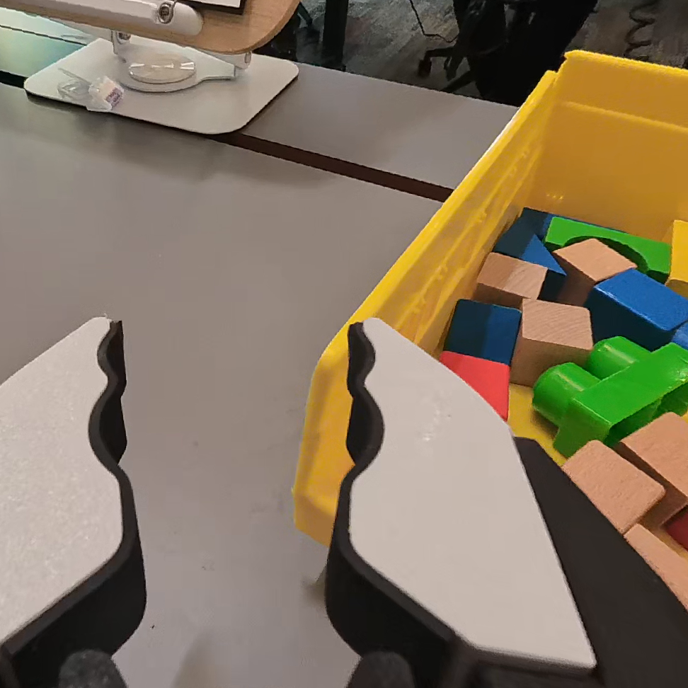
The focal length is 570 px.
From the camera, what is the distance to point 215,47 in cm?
36.8

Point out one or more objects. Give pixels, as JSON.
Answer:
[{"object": "yellow box", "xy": [476, 207]}]

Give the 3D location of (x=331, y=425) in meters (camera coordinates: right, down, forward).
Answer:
(-0.006, 0.026, 0.181)

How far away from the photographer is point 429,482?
0.283ft

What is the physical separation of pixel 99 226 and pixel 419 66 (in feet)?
7.834

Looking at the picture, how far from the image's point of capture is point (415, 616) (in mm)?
67

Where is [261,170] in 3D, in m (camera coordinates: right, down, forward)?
(-0.068, -0.130, 0.428)

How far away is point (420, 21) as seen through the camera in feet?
9.562

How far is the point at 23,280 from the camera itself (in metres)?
0.315

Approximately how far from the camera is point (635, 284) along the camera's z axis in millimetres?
317

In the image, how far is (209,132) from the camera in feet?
1.490

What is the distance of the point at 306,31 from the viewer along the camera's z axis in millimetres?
2480

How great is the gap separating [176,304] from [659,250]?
0.864ft
